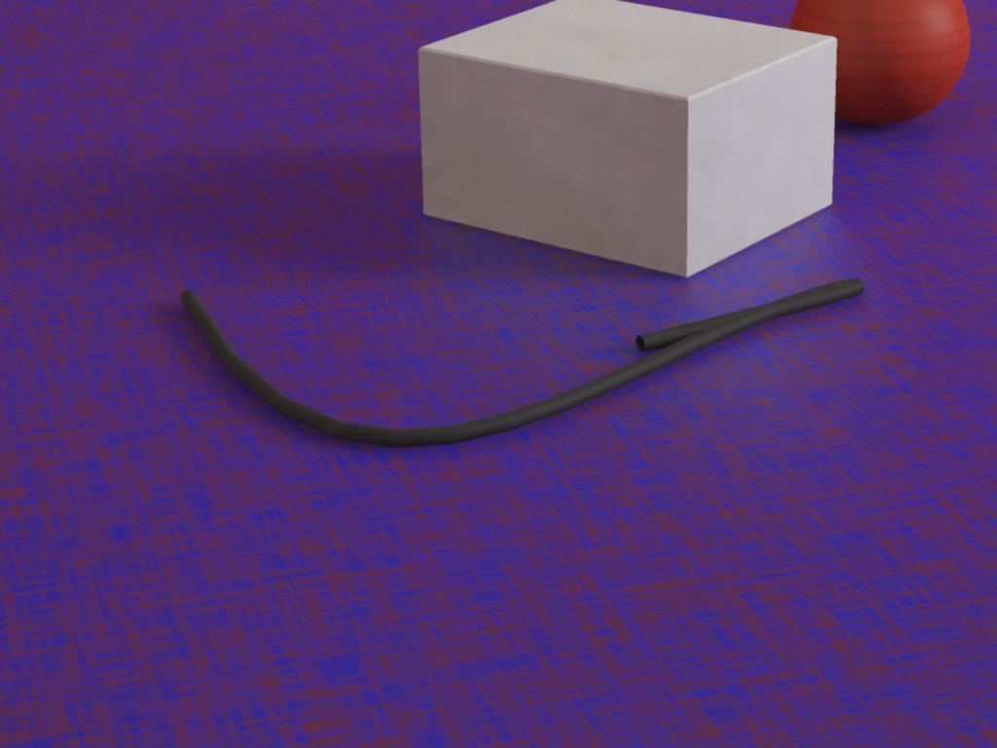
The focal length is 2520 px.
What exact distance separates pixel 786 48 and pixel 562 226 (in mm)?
86

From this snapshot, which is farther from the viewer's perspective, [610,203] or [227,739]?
[610,203]

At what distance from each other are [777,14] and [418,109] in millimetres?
187

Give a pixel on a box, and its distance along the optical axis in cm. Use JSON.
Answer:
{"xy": [628, 130], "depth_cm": 72.9}

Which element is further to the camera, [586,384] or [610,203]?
[610,203]

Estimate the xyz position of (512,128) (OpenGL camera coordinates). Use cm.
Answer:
(0.4, 7.4, -75.6)

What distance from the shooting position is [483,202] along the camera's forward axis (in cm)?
77.3

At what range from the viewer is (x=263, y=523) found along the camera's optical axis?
589 mm

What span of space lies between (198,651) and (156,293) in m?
0.218

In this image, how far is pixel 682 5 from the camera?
1.028 m

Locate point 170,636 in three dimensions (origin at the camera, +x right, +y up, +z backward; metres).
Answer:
(-0.070, -0.056, -0.539)

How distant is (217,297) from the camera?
2.388 feet

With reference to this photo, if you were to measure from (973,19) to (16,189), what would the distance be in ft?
1.292

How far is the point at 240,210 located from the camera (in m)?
0.799

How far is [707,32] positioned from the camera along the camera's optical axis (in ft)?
2.552

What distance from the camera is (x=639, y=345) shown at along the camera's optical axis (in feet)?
2.244

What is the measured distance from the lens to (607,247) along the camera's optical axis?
0.748 m

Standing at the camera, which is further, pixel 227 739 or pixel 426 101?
pixel 426 101
